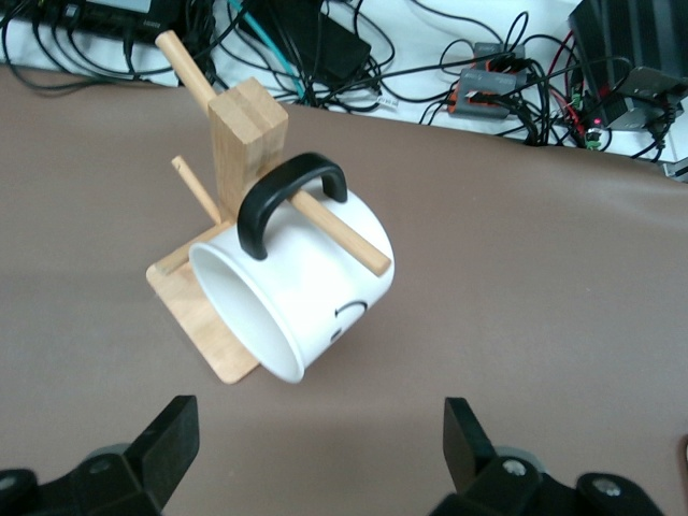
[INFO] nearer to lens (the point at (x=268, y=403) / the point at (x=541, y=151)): The point at (x=268, y=403)
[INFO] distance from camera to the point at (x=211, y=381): 0.457 metres
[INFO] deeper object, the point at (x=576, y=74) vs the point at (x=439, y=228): The point at (x=576, y=74)
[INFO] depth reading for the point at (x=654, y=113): 0.692 metres
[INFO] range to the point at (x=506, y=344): 0.554 metres
